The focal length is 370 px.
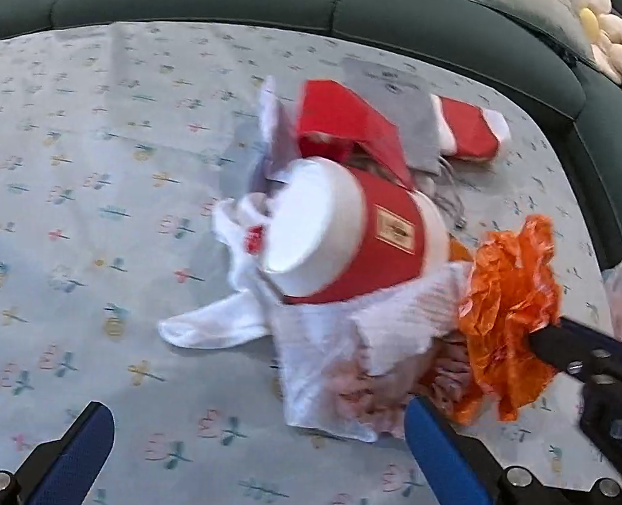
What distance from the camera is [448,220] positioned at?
26.6 cm

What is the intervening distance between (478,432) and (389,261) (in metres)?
0.124

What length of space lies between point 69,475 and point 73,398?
10.7 centimetres

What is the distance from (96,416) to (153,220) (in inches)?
6.10

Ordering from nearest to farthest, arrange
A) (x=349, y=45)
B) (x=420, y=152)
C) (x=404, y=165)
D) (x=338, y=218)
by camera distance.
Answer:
1. (x=338, y=218)
2. (x=404, y=165)
3. (x=420, y=152)
4. (x=349, y=45)

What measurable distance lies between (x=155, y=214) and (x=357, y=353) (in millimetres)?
157

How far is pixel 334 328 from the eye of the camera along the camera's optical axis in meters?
0.156

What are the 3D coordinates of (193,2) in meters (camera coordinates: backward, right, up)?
(-0.668, -0.235, 0.573)

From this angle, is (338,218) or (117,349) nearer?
(338,218)

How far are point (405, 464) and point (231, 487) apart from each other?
0.091 metres

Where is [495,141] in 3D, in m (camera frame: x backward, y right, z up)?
(-0.282, 0.160, 0.098)

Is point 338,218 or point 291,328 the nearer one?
point 338,218

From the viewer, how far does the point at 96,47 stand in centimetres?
34.1

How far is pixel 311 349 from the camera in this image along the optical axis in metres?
0.159

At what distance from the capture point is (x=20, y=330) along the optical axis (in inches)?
6.46

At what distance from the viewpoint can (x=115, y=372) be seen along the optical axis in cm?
16.6

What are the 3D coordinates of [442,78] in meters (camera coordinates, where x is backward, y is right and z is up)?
(-0.403, 0.166, 0.216)

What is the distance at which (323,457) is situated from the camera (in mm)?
164

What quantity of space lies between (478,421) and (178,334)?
0.179 meters

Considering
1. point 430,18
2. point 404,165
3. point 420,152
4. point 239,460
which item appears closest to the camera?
point 239,460

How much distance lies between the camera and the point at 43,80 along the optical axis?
300 mm

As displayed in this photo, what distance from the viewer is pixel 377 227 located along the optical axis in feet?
0.483

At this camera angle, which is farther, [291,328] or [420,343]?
[291,328]
